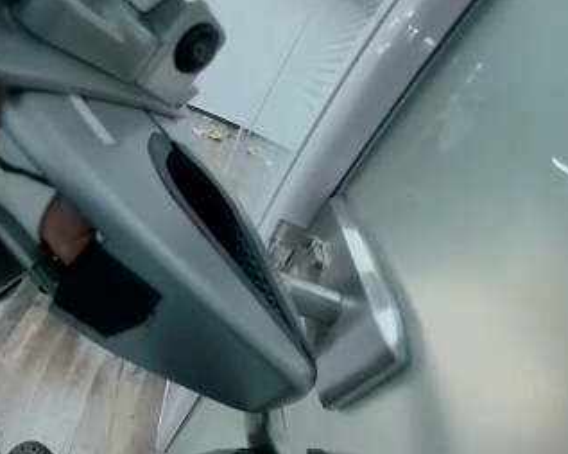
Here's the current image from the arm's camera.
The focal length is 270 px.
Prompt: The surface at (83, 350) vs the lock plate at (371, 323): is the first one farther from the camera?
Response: Yes.

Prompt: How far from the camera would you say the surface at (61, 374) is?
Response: I'd say 82.8 cm.

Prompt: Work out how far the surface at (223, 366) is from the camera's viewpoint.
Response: The camera is 8.8 cm from the surface at (223, 366).

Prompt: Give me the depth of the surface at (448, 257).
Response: I'd say 13.0 cm.

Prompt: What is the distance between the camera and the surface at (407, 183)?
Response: Roughly 18.6 cm from the viewpoint.

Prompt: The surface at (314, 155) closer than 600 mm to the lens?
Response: Yes.

